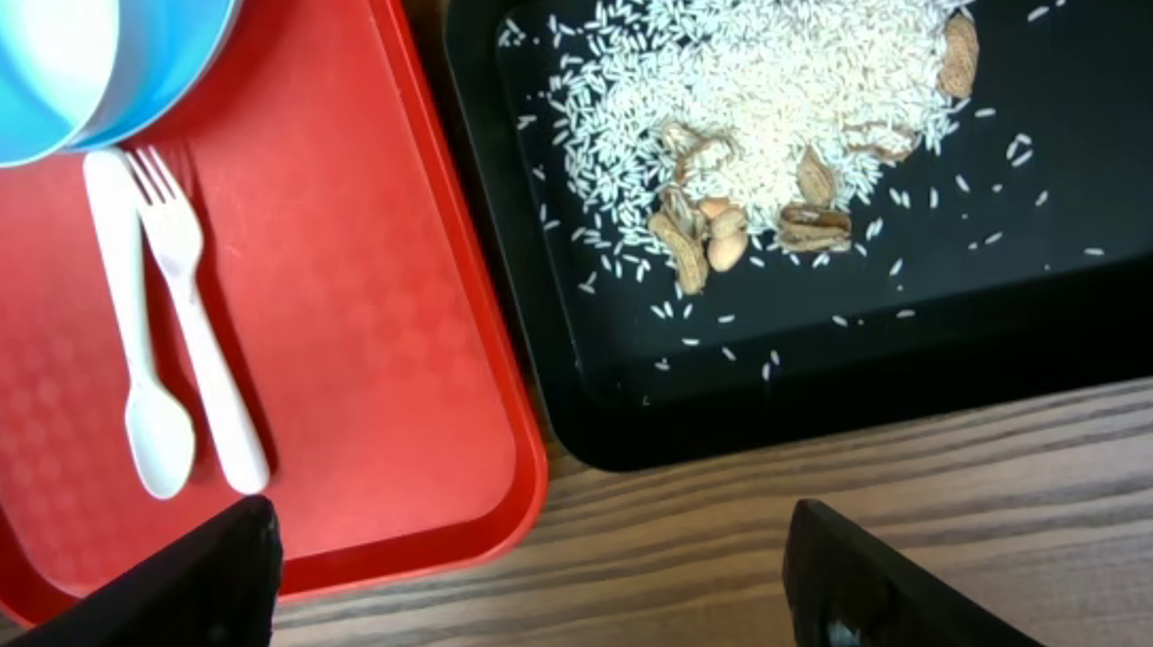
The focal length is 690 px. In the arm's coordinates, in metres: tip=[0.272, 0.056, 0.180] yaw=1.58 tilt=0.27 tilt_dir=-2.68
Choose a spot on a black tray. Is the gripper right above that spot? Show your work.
Black tray: pixel (1020, 329)
Spot straight below the gripper: (589, 278)
Error right in the picture ≈ 0.163 m
Error up in the picture ≈ -0.014 m
Picture right, in the arm's axes = (cos(yaw), sin(yaw)) = (cos(1.58), sin(1.58)) = (-0.009, 1.000)
Picture up, in the arm's axes = (-sin(yaw), cos(yaw)) = (-1.000, -0.009)
Move = error right × picture right + error up × picture up = 0.163 × (-0.009, 1.000) + (-0.014) × (-1.000, -0.009) = (0.013, 0.163) m
Target = tip + move = (0.272, 0.056) + (0.013, 0.163) = (0.285, 0.219) m
Distance to move = √(0.013² + 0.163²) = 0.164 m
Lined up (within 0.02 m)? 0.164 ≥ 0.02, so no
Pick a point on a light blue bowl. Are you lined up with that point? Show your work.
Light blue bowl: pixel (49, 5)
Spot straight below the gripper: (589, 278)
Error right in the picture ≈ -0.226 m
Error up in the picture ≈ 0.110 m
Picture right, in the arm's axes = (cos(yaw), sin(yaw)) = (cos(1.58), sin(1.58)) = (-0.009, 1.000)
Picture up, in the arm's axes = (-sin(yaw), cos(yaw)) = (-1.000, -0.009)
Move = error right × picture right + error up × picture up = -0.226 × (-0.009, 1.000) + 0.110 × (-1.000, -0.009) = (-0.108, -0.227) m
Target = tip + move = (0.272, 0.056) + (-0.108, -0.227) = (0.164, -0.171) m
Distance to move = √((-0.108)² + (-0.227)²) = 0.251 m
Lined up (within 0.02 m)? 0.251 ≥ 0.02, so no
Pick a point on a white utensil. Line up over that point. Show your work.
White utensil: pixel (162, 438)
Spot straight below the gripper: (589, 278)
Error right in the picture ≈ -0.192 m
Error up in the picture ≈ -0.078 m
Picture right, in the arm's axes = (cos(yaw), sin(yaw)) = (cos(1.58), sin(1.58)) = (-0.009, 1.000)
Picture up, in the arm's axes = (-sin(yaw), cos(yaw)) = (-1.000, -0.009)
Move = error right × picture right + error up × picture up = -0.192 × (-0.009, 1.000) + (-0.078) × (-1.000, -0.009) = (0.080, -0.191) m
Target = tip + move = (0.272, 0.056) + (0.080, -0.191) = (0.352, -0.135) m
Distance to move = √(0.080² + (-0.191)²) = 0.207 m
Lined up before moving (within 0.02 m)? 0.207 ≥ 0.02, so no
